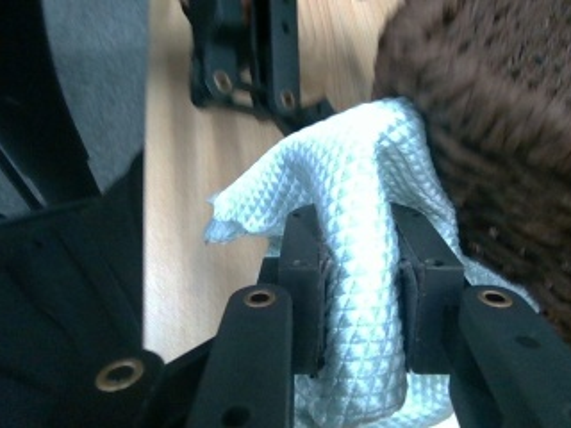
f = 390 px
Q1. Depth reading at the cloth at 361,179?
A1. Approx. 3.2 in

Q2. Need the closer of the point at 61,329 and the point at 195,352 to the camera.
A2. The point at 195,352

Q3. How far is the point at 195,352 from the cloth at 361,179?
A3. Approx. 1.8 in

Q4. What's the z-distance of the point at 206,211 from the camera?
A4. Approx. 7.8 in

